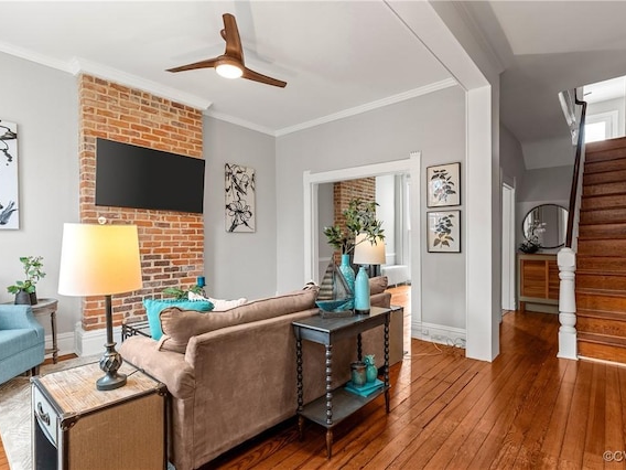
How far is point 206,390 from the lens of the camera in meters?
1.67

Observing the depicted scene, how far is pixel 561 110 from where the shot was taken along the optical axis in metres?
4.44

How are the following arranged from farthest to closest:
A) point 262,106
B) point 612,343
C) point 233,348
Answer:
point 262,106 → point 612,343 → point 233,348

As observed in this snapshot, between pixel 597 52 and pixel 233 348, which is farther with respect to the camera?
pixel 597 52

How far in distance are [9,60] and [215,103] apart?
1931 millimetres

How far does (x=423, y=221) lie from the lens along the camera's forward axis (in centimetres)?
387

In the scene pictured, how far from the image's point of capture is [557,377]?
278 centimetres

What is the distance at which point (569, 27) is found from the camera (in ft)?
8.79

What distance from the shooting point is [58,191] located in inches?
133

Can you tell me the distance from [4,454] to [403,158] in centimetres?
411

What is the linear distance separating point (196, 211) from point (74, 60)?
73.5 inches

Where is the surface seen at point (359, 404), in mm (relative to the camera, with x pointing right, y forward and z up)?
(289, 2063, -1038)

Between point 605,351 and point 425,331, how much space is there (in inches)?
63.9

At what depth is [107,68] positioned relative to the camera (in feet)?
11.2

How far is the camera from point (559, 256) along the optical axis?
3.37 meters

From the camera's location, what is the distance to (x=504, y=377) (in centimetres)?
279

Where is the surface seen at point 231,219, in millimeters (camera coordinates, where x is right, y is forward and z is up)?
(-1145, 4801, 227)

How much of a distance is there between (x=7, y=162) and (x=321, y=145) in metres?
3.45

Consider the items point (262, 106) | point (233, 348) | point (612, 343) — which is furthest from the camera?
point (262, 106)

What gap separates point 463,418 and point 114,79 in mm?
4327

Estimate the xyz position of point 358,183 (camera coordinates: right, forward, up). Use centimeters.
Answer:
(96, 699, 107)

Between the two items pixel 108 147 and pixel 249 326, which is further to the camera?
pixel 108 147

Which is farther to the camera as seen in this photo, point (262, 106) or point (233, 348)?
point (262, 106)
